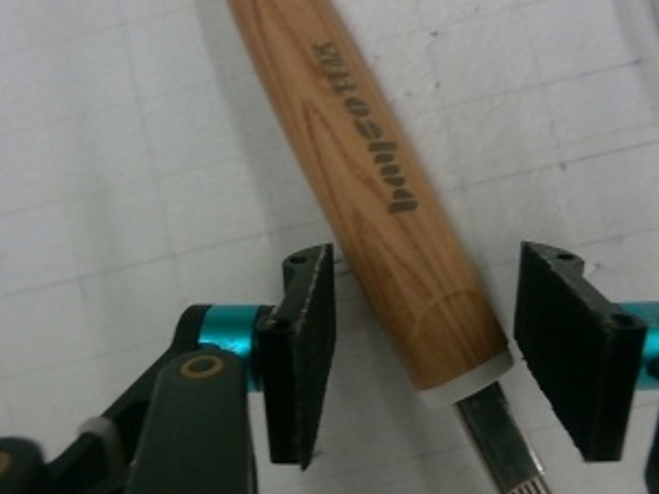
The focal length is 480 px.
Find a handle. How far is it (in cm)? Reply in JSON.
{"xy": [374, 185], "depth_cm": 9.0}
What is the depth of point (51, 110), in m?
0.12
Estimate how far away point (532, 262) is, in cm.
8.5
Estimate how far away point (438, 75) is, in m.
0.11
